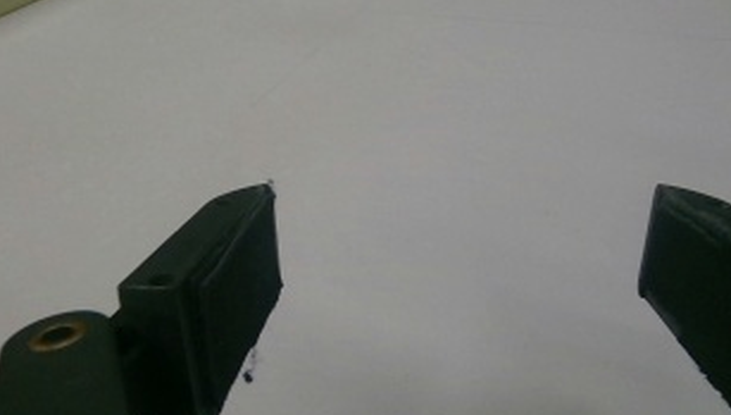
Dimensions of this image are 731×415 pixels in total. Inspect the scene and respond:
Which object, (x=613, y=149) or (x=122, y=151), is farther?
(x=122, y=151)

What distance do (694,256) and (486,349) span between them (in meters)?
0.091

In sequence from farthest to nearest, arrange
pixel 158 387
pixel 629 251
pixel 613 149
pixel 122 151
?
pixel 122 151, pixel 613 149, pixel 629 251, pixel 158 387

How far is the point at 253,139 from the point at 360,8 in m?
0.164

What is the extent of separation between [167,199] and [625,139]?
211mm

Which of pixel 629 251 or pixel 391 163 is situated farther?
pixel 391 163

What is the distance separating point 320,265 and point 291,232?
2.4cm

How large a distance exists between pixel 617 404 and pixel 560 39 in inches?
9.14

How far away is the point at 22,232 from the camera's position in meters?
0.242

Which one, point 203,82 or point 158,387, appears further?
point 203,82

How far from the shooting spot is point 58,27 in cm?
42.7

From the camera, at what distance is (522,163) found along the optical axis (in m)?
0.226

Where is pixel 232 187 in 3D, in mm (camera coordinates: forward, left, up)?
(243, 60, 9)

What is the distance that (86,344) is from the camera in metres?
0.063

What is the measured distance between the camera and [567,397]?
0.147 metres

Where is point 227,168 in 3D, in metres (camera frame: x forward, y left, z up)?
(0.256, 0.065, 0.019)

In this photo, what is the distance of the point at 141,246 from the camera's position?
0.223 metres

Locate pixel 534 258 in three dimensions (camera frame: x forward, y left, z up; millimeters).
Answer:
(186, -62, -19)

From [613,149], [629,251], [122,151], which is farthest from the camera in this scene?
[122,151]

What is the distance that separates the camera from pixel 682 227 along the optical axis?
83 millimetres

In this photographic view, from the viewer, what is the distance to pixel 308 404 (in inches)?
6.31

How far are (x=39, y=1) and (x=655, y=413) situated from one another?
0.557 metres

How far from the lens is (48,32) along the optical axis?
16.69 inches
